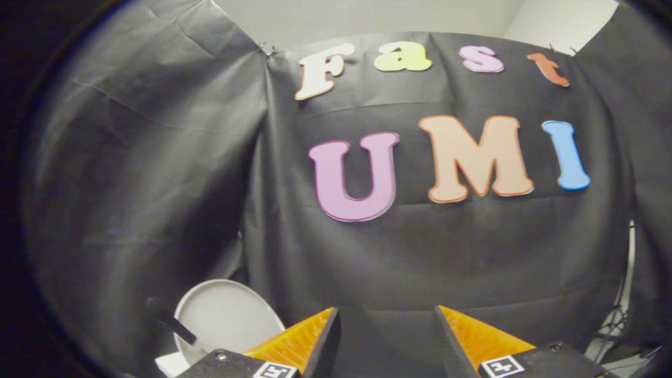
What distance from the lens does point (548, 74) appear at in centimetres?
60.6

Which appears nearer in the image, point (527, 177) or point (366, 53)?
point (527, 177)

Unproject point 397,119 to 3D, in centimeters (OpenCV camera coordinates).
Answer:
(20.4, -28.4, 77.3)

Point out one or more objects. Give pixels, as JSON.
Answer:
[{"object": "short dark bar", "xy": [174, 327]}, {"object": "round white lid", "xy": [224, 316]}]

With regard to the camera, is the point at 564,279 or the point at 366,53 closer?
the point at 564,279

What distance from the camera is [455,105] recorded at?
0.719 meters

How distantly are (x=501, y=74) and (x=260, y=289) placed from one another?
137.0cm

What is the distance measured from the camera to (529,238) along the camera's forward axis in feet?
1.680

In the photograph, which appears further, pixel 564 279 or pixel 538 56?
pixel 538 56

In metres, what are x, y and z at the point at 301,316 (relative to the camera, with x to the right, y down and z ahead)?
(-0.149, 0.502, 0.703)

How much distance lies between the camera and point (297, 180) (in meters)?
0.847

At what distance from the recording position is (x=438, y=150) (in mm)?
691

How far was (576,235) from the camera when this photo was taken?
1.429ft

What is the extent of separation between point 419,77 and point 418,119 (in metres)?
0.257

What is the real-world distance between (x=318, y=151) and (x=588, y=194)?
1.026 metres

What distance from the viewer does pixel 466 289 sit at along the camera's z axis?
0.545 m

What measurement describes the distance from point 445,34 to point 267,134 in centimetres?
105.2

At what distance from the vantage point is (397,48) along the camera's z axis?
898mm
